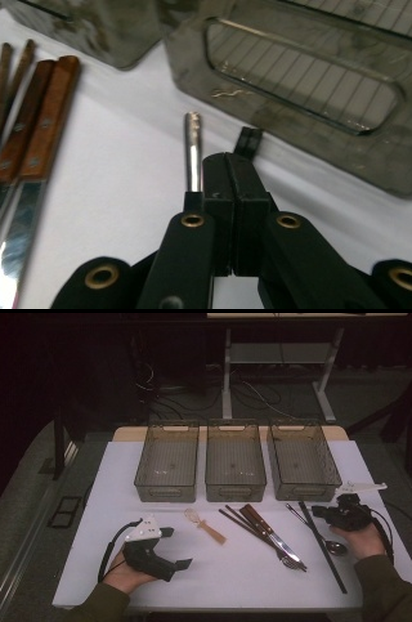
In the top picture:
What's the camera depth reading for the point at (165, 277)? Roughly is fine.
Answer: approx. 51 mm
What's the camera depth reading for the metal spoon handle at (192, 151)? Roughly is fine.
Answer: approx. 161 mm
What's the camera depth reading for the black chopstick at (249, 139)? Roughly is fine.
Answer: approx. 155 mm
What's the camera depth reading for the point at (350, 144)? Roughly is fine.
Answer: approx. 129 mm
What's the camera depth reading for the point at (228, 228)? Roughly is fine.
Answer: approx. 74 mm
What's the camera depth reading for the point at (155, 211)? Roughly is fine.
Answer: approx. 144 mm
